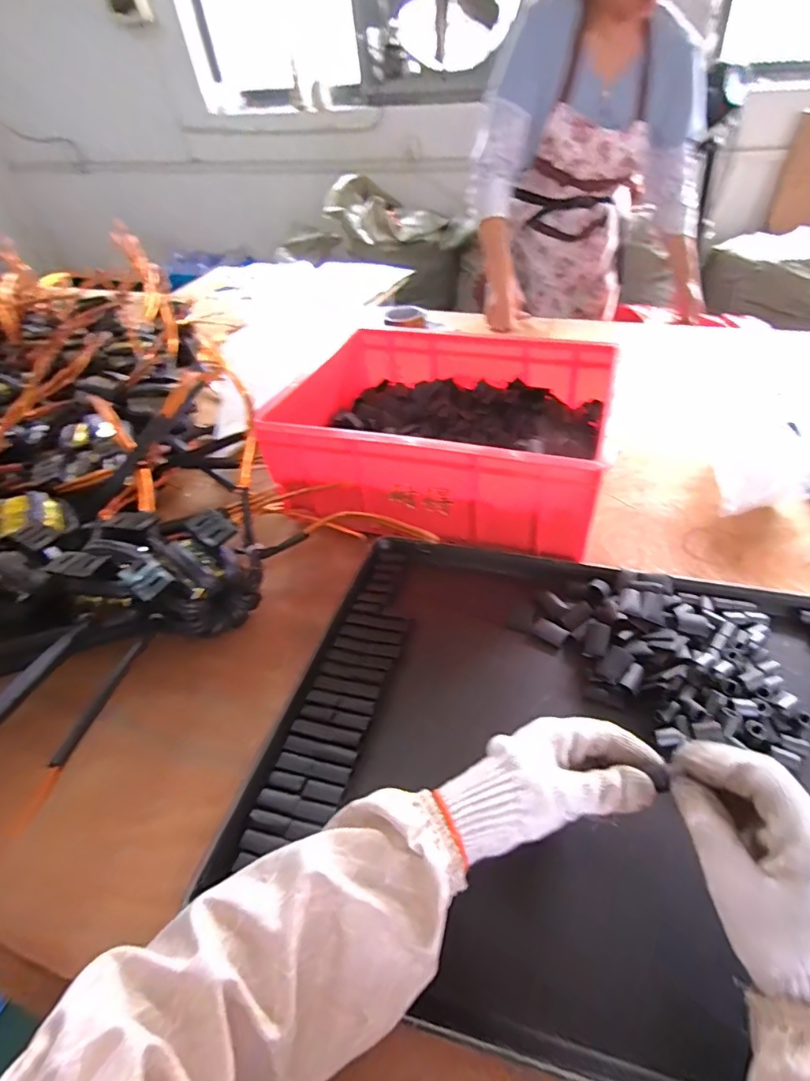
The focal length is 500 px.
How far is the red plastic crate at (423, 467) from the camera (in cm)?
65.0
